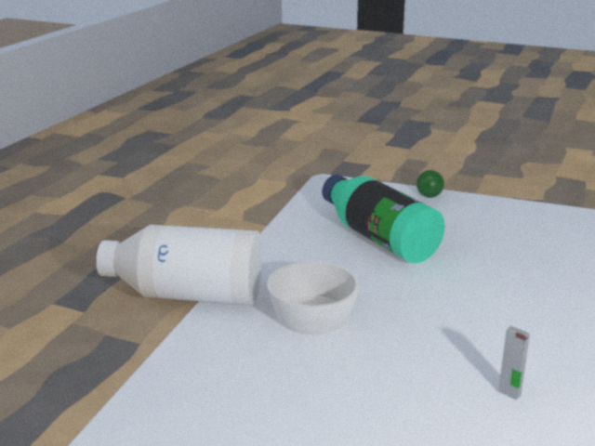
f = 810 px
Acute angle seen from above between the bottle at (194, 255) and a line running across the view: 8 deg
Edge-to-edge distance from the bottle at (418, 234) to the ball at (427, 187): 6.9 centimetres
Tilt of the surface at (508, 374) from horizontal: 90 deg
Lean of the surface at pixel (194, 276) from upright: 10 deg
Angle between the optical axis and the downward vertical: 65 deg
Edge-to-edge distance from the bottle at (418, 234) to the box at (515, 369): 18.1 centimetres
